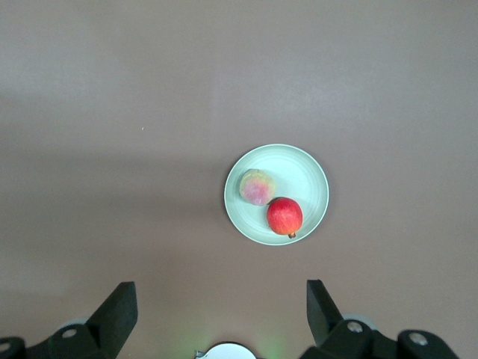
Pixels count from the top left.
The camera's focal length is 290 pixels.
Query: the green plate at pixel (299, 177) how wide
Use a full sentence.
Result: The width across the green plate at pixel (299, 177) works out to 8.9 in.
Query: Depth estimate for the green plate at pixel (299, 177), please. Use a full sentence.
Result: The z-distance from the camera to the green plate at pixel (299, 177) is 25.1 in.
